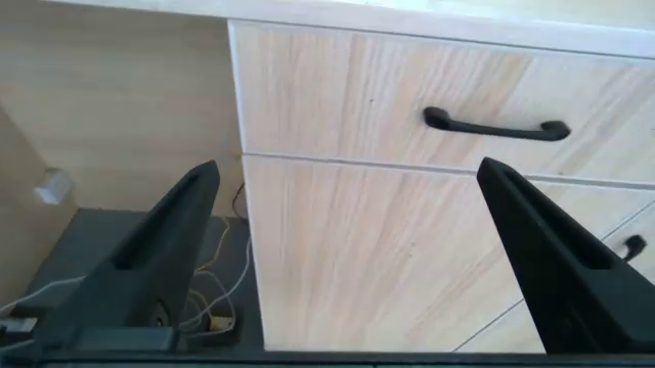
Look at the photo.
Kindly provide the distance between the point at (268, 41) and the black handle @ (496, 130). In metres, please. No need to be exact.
0.22 metres

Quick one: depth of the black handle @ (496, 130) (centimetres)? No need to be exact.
31 centimetres

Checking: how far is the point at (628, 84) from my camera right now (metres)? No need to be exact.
0.30 metres

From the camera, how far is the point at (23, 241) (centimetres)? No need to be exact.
96 centimetres

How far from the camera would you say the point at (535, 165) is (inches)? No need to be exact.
15 inches

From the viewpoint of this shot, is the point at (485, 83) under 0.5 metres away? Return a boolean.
True

